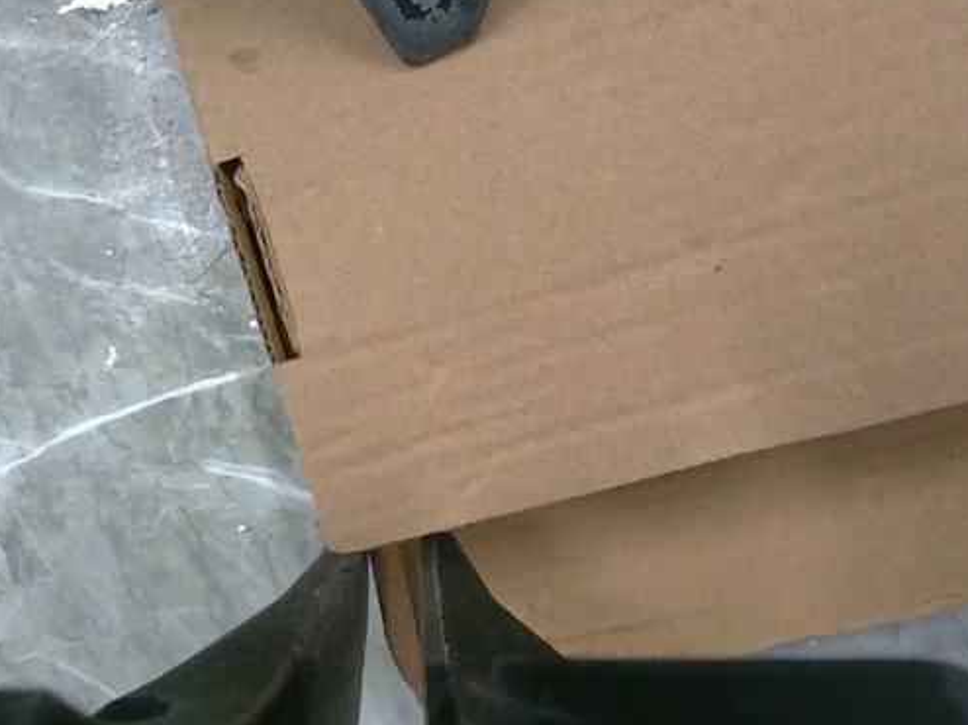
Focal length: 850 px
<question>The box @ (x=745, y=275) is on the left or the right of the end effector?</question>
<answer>right</answer>
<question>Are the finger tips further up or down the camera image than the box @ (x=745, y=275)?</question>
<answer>down</answer>
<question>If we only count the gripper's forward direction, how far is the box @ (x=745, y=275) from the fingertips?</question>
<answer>roughly 1.1 cm</answer>
